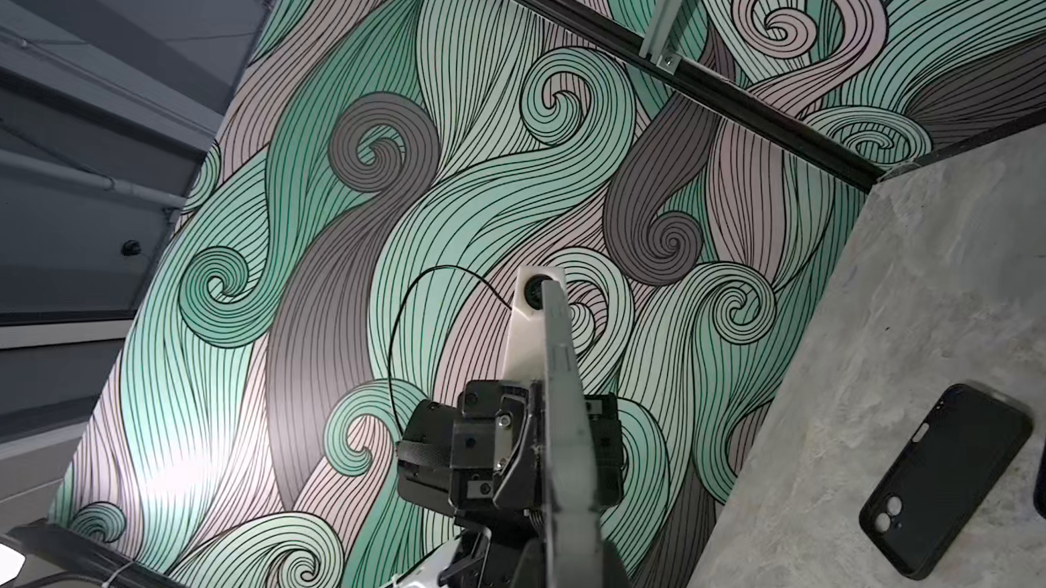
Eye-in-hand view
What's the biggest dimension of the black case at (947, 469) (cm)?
15.4 cm

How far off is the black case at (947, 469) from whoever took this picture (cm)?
37.6 cm

